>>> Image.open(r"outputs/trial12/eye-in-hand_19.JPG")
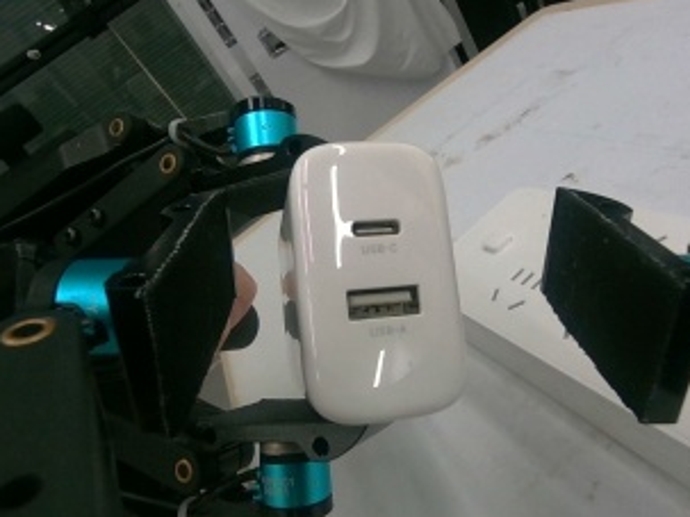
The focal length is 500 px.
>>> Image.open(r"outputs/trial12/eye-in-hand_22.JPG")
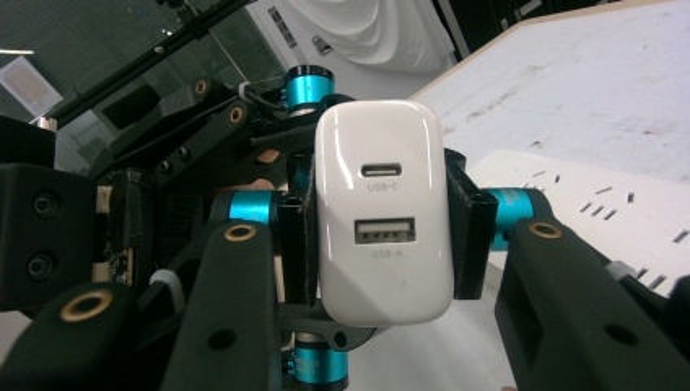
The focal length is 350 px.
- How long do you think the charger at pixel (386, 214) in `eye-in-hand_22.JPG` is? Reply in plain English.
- The real-world length of the charger at pixel (386, 214) in `eye-in-hand_22.JPG` comes to approximately 5.3 cm.
